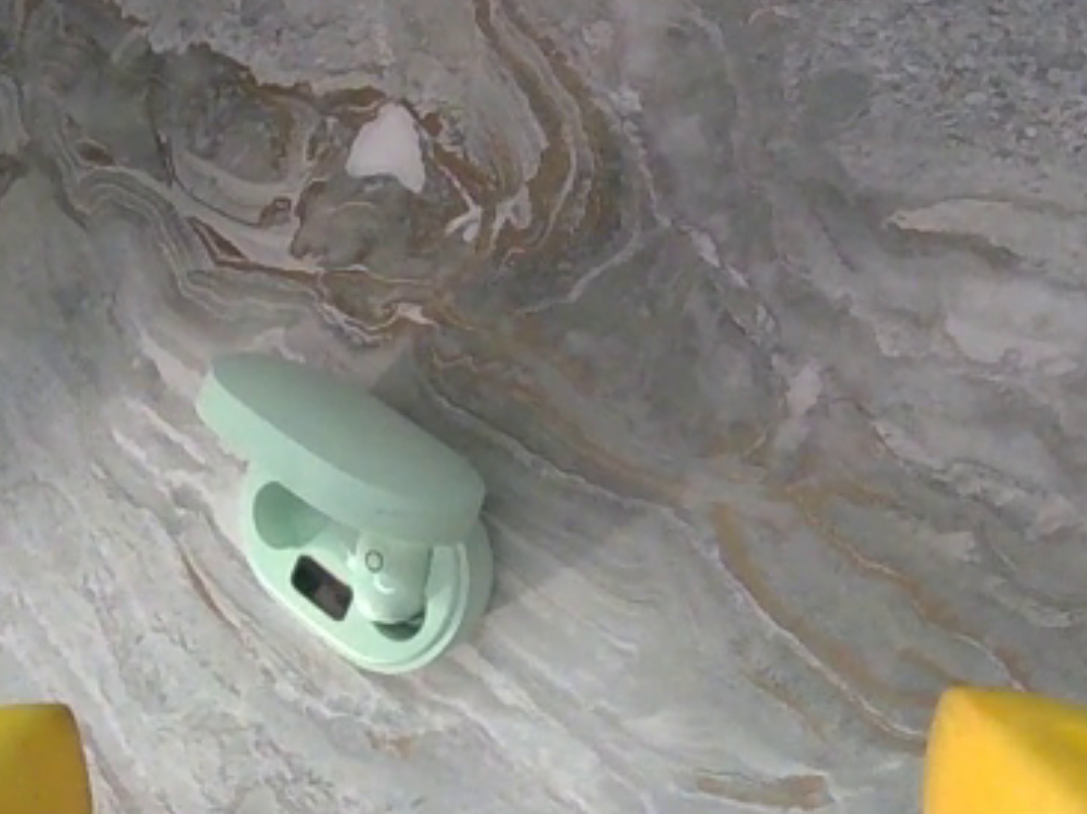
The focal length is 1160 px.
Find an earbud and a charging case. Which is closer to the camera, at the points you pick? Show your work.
Earbud: pixel (387, 571), depth: about 22.0 cm
Charging case: pixel (343, 467), depth: about 19.2 cm
Compare the depths: 19.2 < 22.0
Closer to the camera: charging case
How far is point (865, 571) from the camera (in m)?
0.20
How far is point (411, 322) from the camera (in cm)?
25.0
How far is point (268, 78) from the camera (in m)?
0.28
